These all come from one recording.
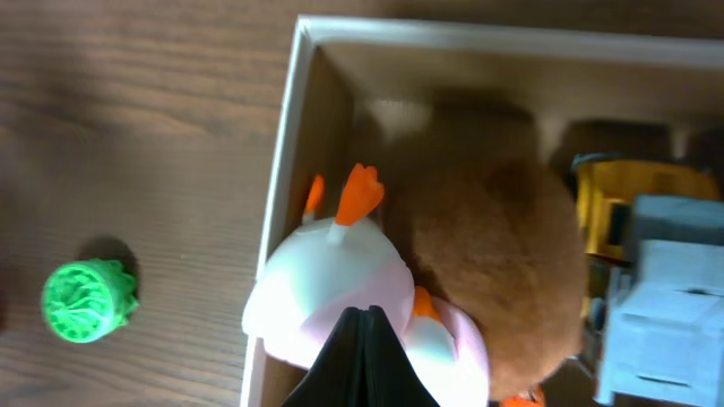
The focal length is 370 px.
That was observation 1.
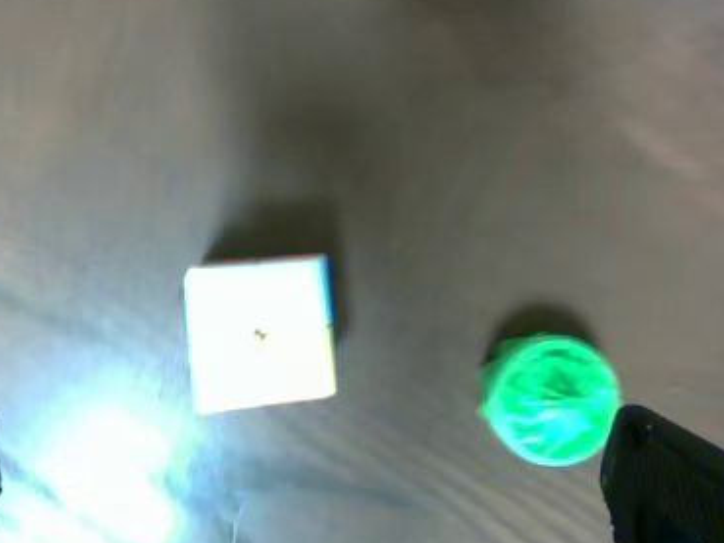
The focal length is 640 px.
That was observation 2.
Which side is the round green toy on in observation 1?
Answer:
Left.
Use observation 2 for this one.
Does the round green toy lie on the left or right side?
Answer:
Right.
